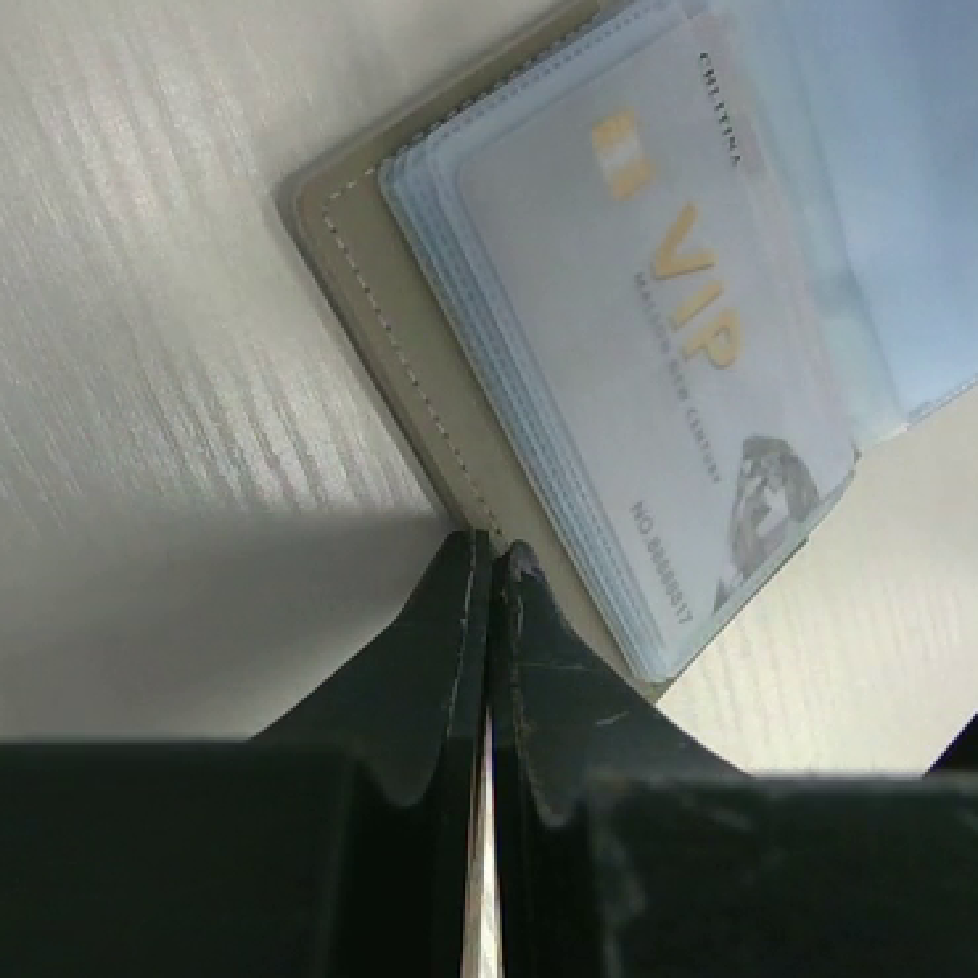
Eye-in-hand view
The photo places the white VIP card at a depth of 153 mm.
